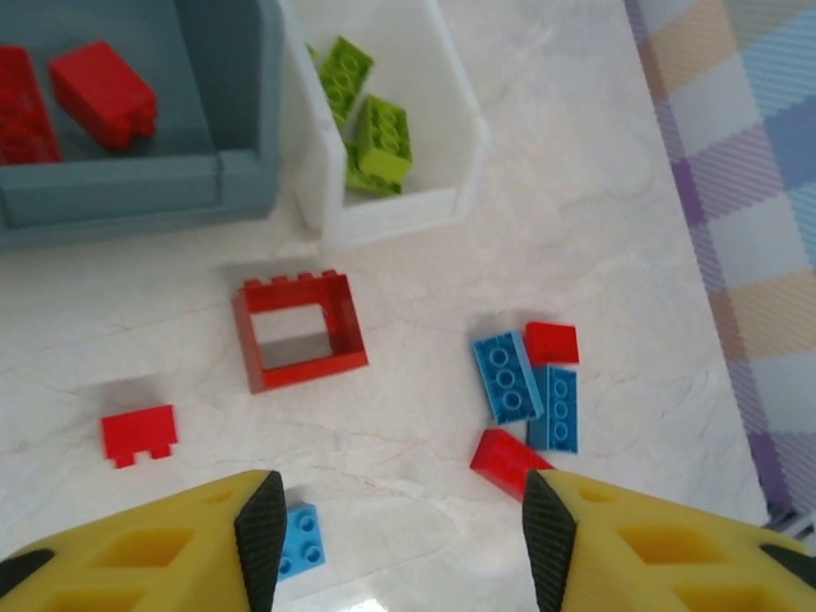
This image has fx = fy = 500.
> Would lifting the grey-blue bin at (208, 54) straight up in the picture leave it on the right side of the image?
No.
> Turn the photo upside down with a half-turn. Is the green lego at (384, 140) then to the left or right of the blue lego at (514, 398)?
Right.
> If I put my fingers on the right side of the blue lego at (514, 398), from the camera's view, are they between the blue lego at (514, 398) and the green lego at (384, 140)?
No.
